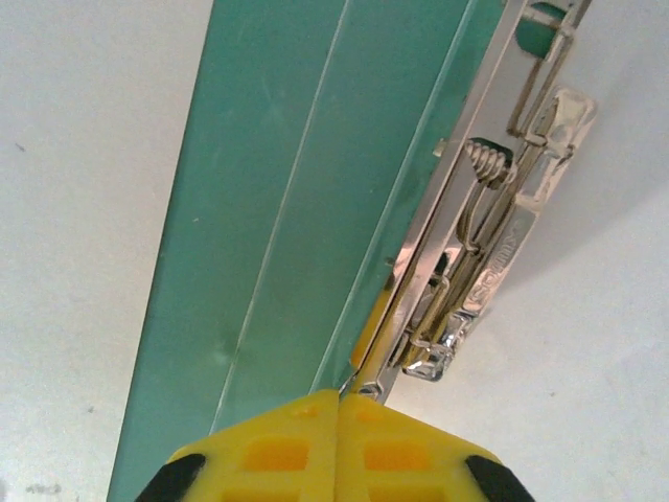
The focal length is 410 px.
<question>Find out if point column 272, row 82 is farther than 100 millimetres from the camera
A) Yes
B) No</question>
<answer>B</answer>
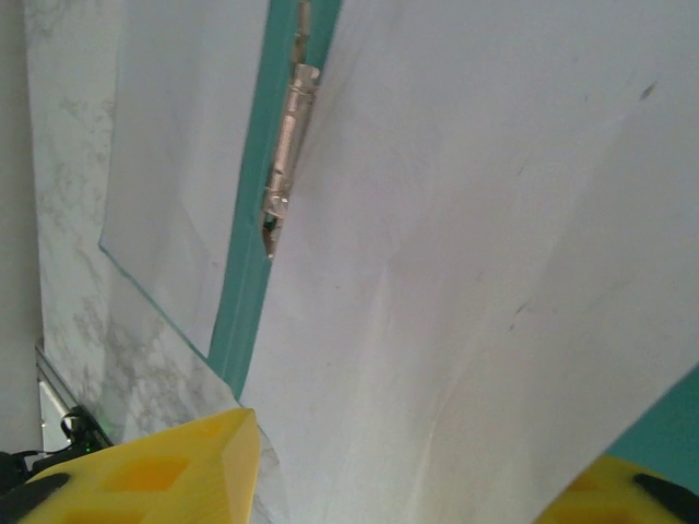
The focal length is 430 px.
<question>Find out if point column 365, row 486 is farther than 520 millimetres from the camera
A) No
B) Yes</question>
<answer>A</answer>
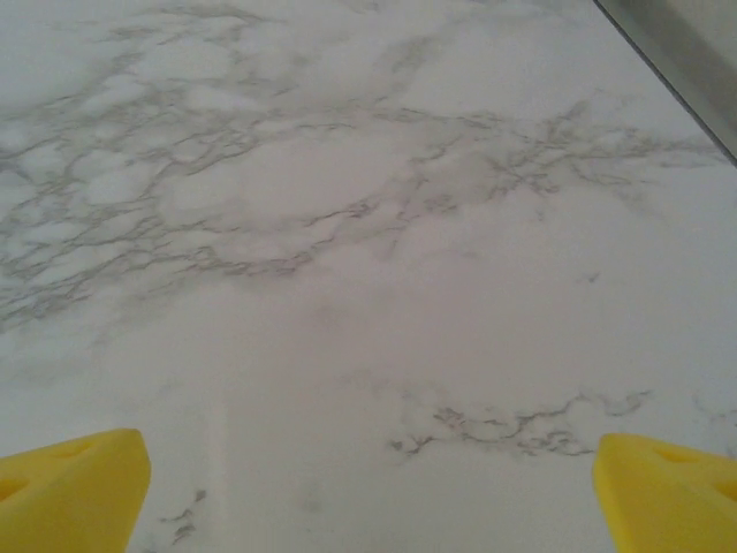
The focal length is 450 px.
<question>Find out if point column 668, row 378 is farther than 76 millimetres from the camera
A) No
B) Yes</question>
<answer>B</answer>
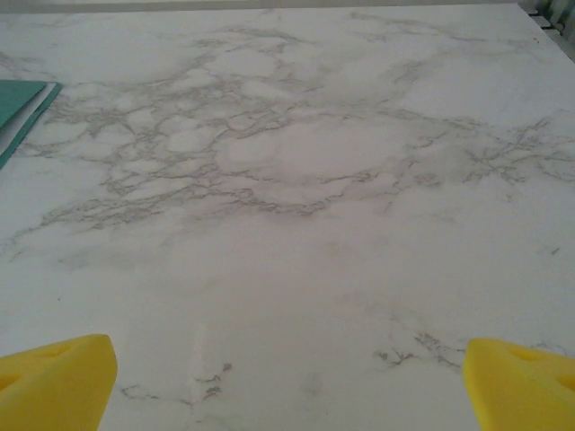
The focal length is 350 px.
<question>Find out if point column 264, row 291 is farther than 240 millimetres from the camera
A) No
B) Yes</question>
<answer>A</answer>
